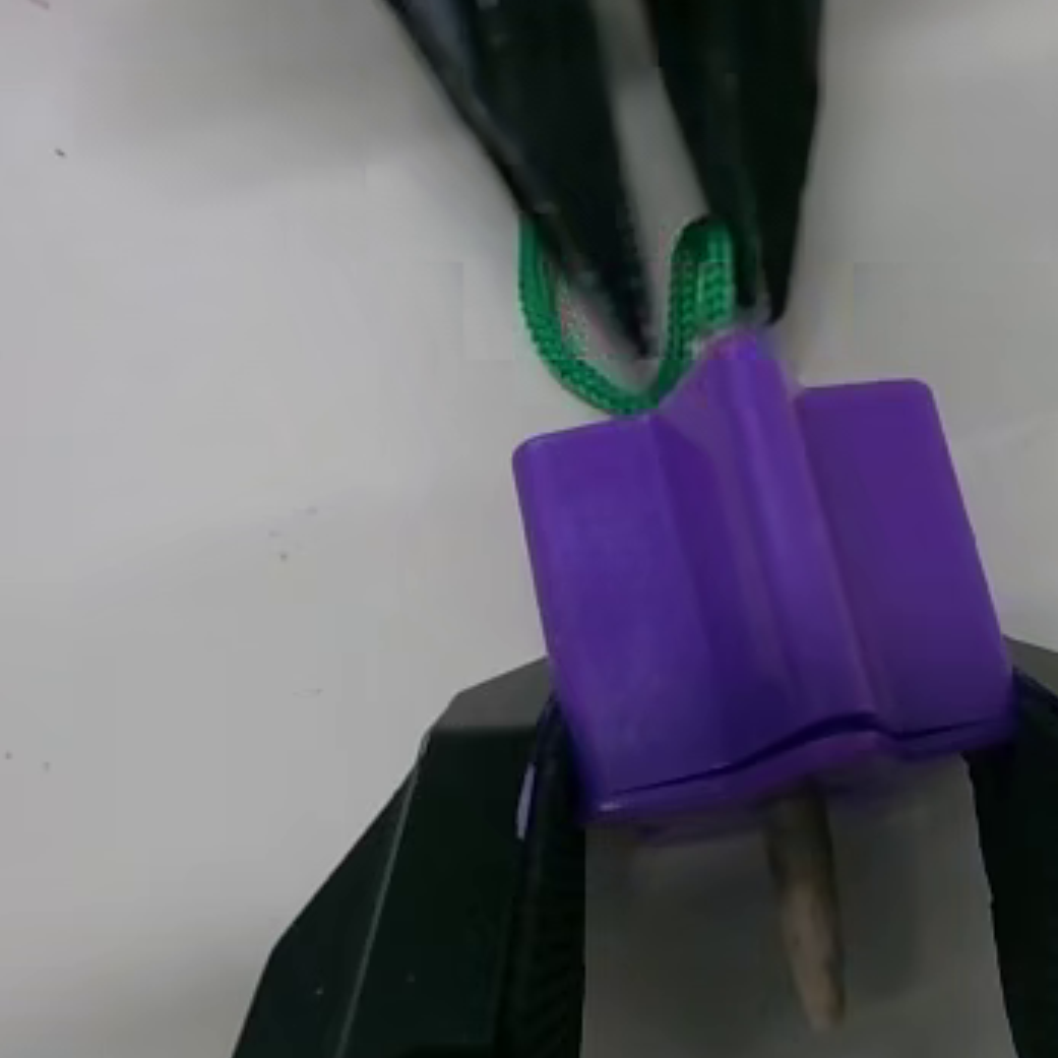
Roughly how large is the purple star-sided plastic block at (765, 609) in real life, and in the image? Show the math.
Actual size ≈ 2.9 cm
Endpoints: (702, 355), (807, 778)
Size in the image = √((807 − 702)² + (778 − 355)²) = 436 px
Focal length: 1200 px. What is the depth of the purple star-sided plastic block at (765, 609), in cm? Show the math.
Distance from the camera = focal length × actual size ÷ size in the image = 1200 × 2.9 ÷ 436 = 8.0 cm
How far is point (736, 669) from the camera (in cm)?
7.8
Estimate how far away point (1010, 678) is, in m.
0.08
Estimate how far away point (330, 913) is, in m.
0.07
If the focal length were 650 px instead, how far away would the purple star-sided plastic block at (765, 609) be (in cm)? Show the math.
Distance from the camera = focal length × actual size ÷ size in the image = 650 × 2.9 ÷ 436 = 4.3 cm
